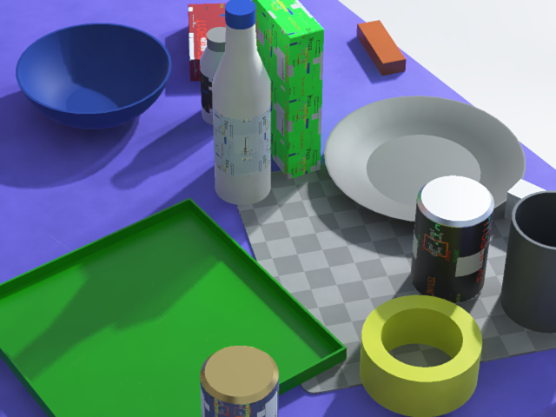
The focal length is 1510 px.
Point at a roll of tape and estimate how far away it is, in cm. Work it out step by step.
Pixel: (418, 382)
Endpoints: (360, 352), (480, 359)
Apparent span = sqrt((480 - 360)**2 + (359 - 352)**2) = 120 px
True span ~ 10.9 cm
Depth = focal length * true span / apparent span = 1510 * 10.9 / 120 = 137.2 cm
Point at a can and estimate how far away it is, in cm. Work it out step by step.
Pixel: (451, 238)
Endpoints: (443, 298), (458, 177)
Apparent span = sqrt((458 - 443)**2 + (298 - 177)**2) = 122 px
True span ~ 12.1 cm
Depth = focal length * true span / apparent span = 1510 * 12.1 / 122 = 149.8 cm
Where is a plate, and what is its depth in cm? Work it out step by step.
Pixel: (420, 151)
Endpoints: (328, 171), (517, 140)
Apparent span = sqrt((517 - 328)**2 + (171 - 140)**2) = 192 px
True span ~ 21.5 cm
Depth = focal length * true span / apparent span = 1510 * 21.5 / 192 = 169.1 cm
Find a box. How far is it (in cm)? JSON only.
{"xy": [292, 82], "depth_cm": 155.5}
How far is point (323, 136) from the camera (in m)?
1.70
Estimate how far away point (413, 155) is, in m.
1.67
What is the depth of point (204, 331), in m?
1.46
